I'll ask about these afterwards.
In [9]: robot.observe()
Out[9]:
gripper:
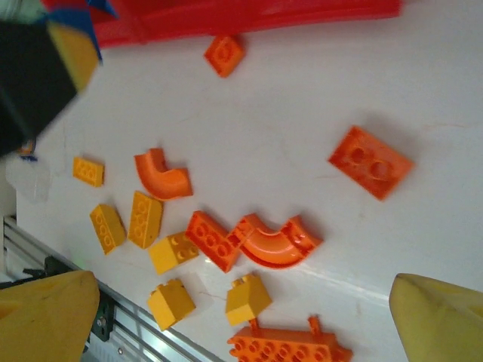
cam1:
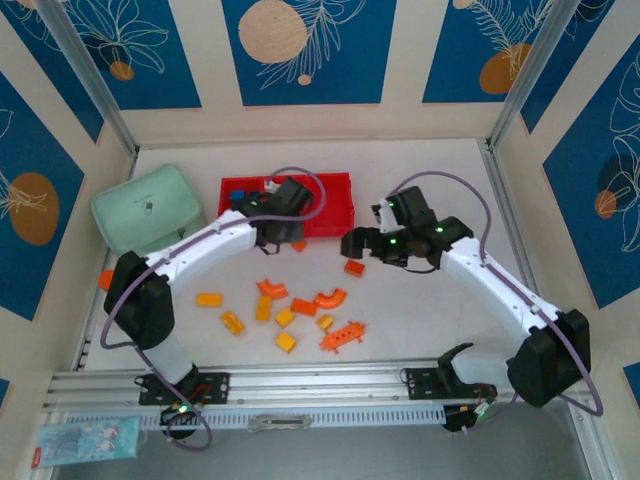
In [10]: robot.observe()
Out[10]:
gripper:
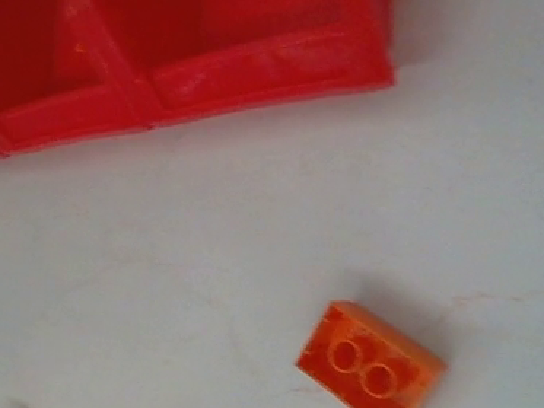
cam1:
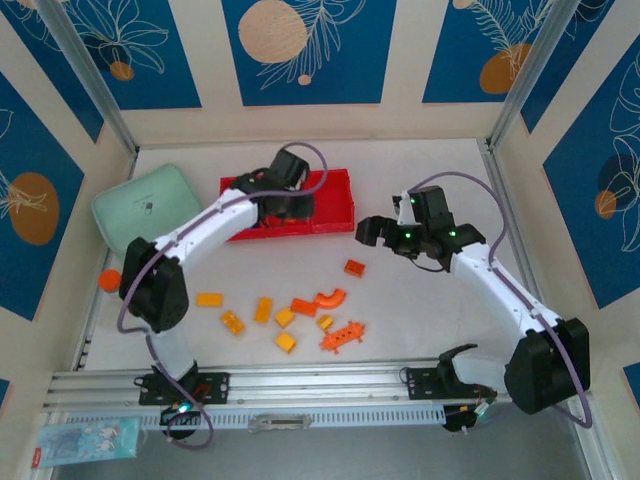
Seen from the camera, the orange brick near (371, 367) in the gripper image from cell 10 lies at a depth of twenty-two centimetres.
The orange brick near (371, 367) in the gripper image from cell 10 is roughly three centimetres across.
